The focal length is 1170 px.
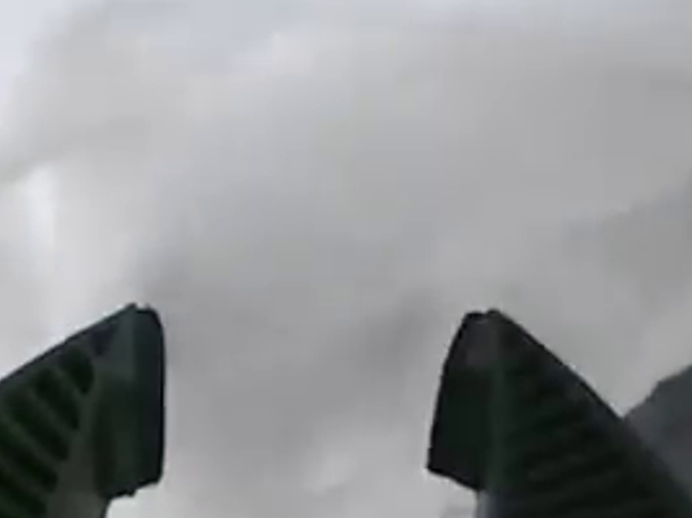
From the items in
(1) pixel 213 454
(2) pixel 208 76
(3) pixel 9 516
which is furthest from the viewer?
(1) pixel 213 454

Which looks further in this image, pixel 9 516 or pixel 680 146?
pixel 680 146

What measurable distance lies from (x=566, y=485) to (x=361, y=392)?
63 mm

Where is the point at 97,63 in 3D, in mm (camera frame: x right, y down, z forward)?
(-30, -24, 138)

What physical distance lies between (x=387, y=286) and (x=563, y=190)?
0.027 meters

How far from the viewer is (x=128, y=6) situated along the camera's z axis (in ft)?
0.448

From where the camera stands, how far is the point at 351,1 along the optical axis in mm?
142

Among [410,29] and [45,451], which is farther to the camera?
[410,29]

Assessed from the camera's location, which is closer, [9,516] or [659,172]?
[9,516]

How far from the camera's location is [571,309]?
163 millimetres

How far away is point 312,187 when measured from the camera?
0.150 metres

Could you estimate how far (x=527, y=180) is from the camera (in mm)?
155

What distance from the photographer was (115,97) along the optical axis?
0.139 metres

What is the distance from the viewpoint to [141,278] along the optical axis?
0.152 m

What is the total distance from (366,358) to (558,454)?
5.8cm

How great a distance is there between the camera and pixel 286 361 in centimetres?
16.1

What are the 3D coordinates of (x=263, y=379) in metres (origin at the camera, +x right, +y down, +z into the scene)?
(-0.011, 0.016, 0.162)

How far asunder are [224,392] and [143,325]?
3.5cm

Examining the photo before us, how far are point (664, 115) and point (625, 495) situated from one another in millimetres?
68

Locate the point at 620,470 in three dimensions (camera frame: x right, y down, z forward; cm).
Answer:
(2.4, 1.8, 10.5)

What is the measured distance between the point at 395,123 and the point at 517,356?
0.041 meters

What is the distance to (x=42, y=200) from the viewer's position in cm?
14.6

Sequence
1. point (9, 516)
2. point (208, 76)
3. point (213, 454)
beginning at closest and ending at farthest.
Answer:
point (9, 516) < point (208, 76) < point (213, 454)
